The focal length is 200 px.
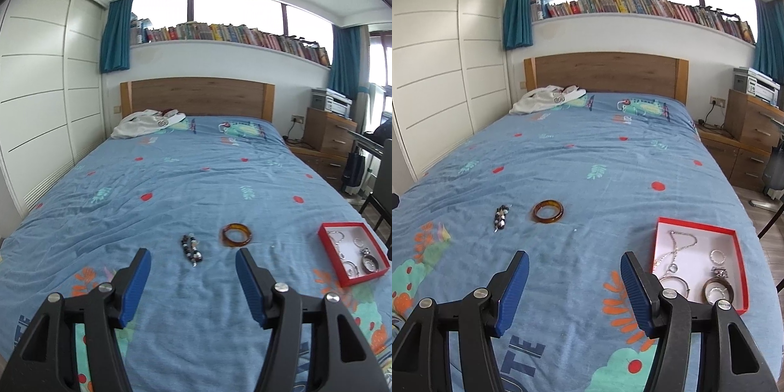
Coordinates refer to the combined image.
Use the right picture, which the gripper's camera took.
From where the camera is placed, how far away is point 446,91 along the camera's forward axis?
1.055 m

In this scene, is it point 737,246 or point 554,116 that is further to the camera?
point 554,116

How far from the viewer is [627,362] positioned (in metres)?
0.214

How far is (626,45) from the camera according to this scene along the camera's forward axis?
54.40 inches

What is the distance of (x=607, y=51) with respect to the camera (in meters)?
1.425

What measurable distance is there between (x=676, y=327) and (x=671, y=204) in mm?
488

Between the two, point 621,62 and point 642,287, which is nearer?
point 642,287

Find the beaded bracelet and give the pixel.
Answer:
[501,216]

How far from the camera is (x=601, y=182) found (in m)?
0.593

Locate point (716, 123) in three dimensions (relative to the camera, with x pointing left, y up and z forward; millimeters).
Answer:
(-1289, 727, 1570)

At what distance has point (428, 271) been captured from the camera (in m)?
0.330

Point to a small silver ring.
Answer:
[717,256]

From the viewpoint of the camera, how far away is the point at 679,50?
1.270m

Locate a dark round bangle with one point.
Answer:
(717, 290)

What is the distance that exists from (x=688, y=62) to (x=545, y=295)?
192.5cm

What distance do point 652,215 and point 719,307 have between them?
1.388 ft

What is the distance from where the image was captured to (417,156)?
0.933m

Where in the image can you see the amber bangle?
[548, 211]

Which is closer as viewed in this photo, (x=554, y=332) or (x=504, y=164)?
(x=554, y=332)

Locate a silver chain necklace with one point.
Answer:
[677,247]

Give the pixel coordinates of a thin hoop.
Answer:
[674,282]

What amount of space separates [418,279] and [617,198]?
56.8 centimetres

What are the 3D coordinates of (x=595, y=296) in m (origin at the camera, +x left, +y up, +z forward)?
(-0.015, -0.175, 0.312)
